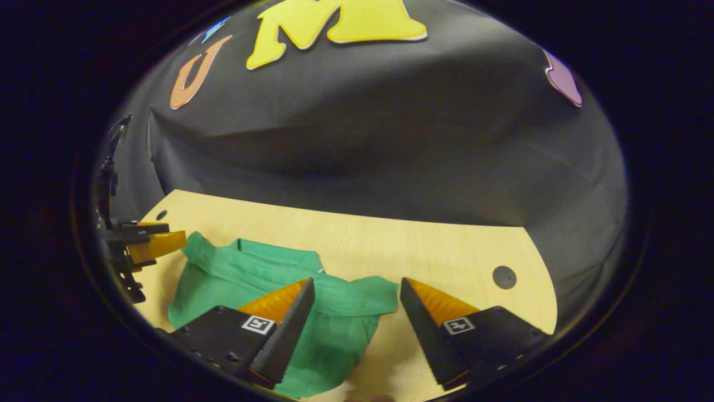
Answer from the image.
Input: Looking at this photo, what's the depth of pixel (481,174) in centimetres? No need to be exact. Don't use digits.
Output: twenty-five centimetres
Input: pixel (218,229) or pixel (279,84) nearer to camera
Output: pixel (279,84)
Input: Judge whether pixel (456,154) lies more than 50 centimetres away from the camera.
Output: no
Input: Kindly provide the distance between pixel (218,229) and pixel (360,97). Use centimetres. No need to be exact. Don't use digits.
Output: thirty-seven centimetres
